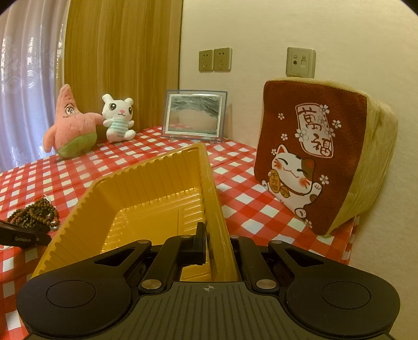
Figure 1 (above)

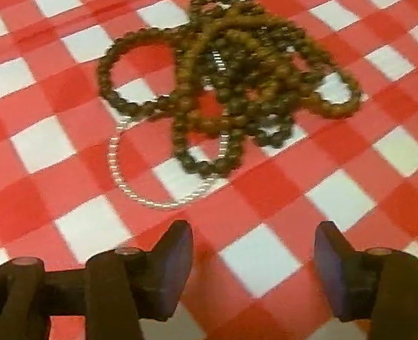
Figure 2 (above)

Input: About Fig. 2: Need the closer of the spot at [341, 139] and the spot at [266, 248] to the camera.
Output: the spot at [266, 248]
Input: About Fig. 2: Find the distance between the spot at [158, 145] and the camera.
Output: 23.7 centimeters
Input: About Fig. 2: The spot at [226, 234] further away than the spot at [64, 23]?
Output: no
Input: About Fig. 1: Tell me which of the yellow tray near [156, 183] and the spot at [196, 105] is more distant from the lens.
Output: the spot at [196, 105]
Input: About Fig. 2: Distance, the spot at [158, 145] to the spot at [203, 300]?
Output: 8.3 centimeters
